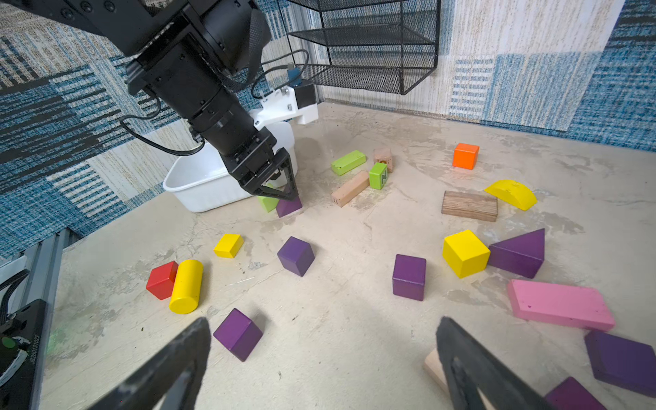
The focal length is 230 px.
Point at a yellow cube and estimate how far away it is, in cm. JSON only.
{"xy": [465, 254], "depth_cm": 22.9}
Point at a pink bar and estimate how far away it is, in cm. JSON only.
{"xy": [572, 306], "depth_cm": 19.1}
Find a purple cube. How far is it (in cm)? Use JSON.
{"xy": [237, 333], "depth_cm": 22.1}
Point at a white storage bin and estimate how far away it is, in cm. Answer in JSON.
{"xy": [213, 184], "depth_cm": 39.1}
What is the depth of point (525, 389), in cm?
6.1
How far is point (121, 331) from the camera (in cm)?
28.6
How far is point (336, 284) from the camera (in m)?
0.271
